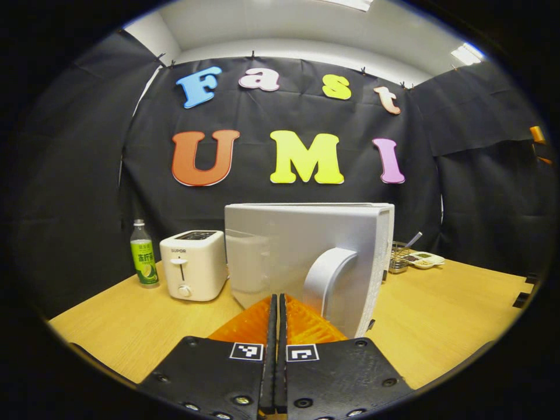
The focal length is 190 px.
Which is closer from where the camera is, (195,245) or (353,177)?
(195,245)

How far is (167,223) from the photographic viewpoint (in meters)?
0.698

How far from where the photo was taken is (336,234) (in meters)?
0.142

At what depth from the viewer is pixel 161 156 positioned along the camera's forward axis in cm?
69.7

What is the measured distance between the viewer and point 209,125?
2.419ft

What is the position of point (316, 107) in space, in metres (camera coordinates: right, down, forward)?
(0.181, -0.595, 0.808)

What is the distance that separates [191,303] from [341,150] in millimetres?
870

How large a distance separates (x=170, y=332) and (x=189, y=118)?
930 millimetres

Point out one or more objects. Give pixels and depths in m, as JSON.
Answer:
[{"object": "microwave door", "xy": [300, 251], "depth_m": 0.170}, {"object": "small dishes", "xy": [424, 259], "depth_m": 0.491}]

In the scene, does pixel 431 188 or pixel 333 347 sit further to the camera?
pixel 431 188

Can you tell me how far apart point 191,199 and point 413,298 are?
855mm

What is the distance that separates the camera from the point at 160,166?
2.283 feet

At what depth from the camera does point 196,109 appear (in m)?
0.725

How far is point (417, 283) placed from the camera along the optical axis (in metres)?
0.379

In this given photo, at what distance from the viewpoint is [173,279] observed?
33.3 cm

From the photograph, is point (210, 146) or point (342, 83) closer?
point (210, 146)

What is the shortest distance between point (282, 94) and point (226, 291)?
998 millimetres

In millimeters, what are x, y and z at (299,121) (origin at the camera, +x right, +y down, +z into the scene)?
(89, -481, 792)
